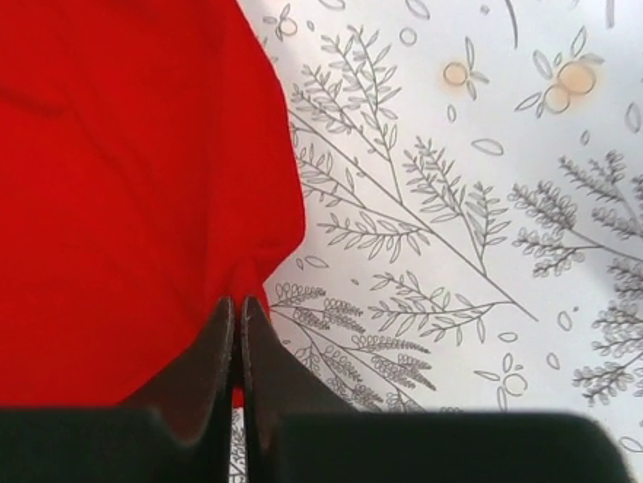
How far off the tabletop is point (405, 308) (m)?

Its height is 0.000 m.

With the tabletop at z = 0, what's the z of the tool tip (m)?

The drop is 0.073 m.

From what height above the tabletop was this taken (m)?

The camera is at 0.220 m.

